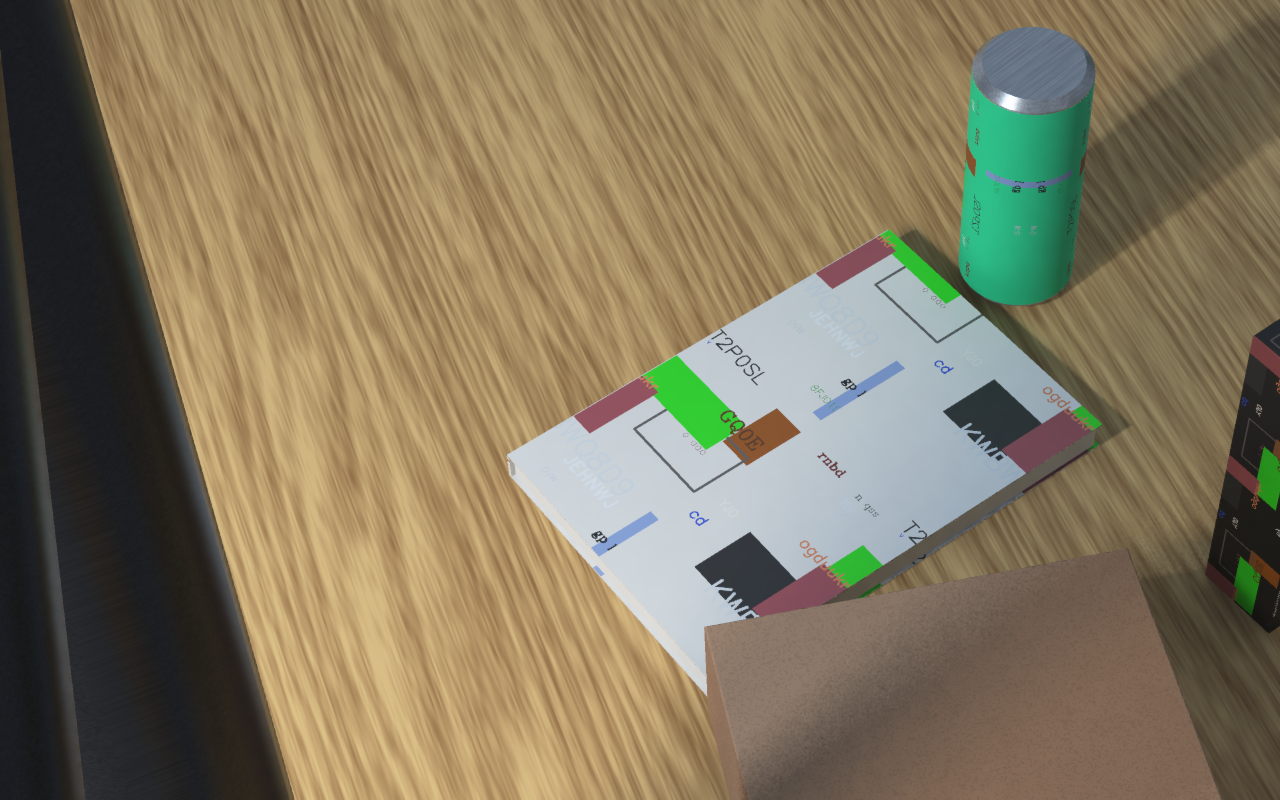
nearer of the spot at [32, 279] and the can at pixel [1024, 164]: The spot at [32, 279]
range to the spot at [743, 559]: 1.170 meters
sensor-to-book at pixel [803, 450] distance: 1.205 meters
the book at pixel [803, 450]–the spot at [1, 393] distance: 0.723 meters
